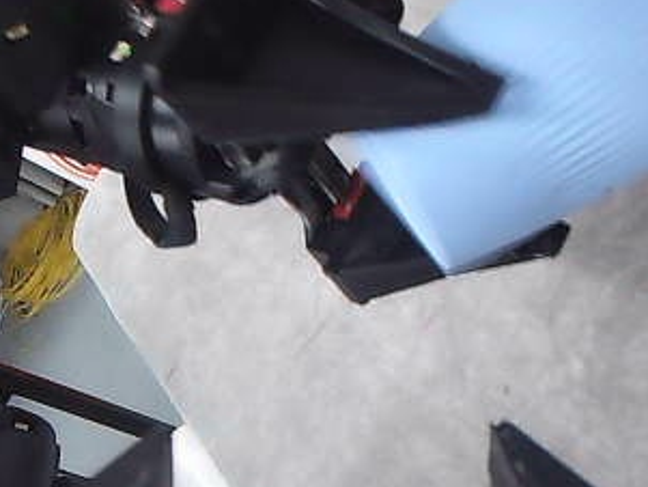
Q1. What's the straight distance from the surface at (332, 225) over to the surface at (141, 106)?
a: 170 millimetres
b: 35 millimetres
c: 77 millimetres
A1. c: 77 millimetres

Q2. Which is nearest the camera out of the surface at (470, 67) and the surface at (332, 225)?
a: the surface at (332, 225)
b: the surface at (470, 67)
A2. b: the surface at (470, 67)

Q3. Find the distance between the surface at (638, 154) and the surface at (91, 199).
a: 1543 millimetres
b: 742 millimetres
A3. b: 742 millimetres

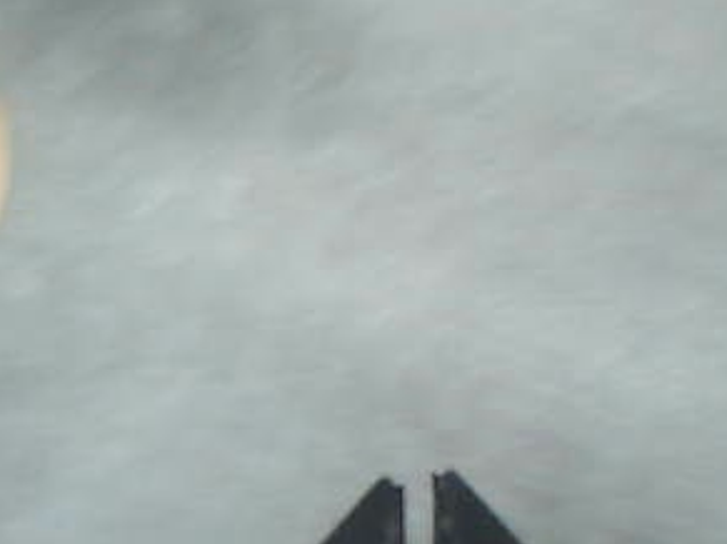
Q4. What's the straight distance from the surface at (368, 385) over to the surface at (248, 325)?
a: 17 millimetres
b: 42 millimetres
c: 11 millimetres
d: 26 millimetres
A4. b: 42 millimetres

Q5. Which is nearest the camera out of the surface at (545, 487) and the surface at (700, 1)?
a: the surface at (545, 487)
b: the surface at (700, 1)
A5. a: the surface at (545, 487)

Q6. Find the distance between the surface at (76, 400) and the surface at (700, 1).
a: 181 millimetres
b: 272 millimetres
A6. b: 272 millimetres

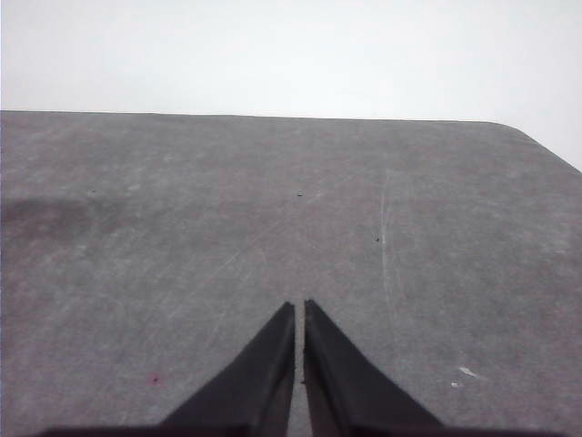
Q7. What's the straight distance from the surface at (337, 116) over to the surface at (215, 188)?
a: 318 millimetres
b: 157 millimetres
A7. a: 318 millimetres

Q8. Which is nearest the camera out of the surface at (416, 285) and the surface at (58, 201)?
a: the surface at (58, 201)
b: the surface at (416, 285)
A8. b: the surface at (416, 285)

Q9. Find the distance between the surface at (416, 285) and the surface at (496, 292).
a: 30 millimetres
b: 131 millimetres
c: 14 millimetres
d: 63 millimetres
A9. d: 63 millimetres

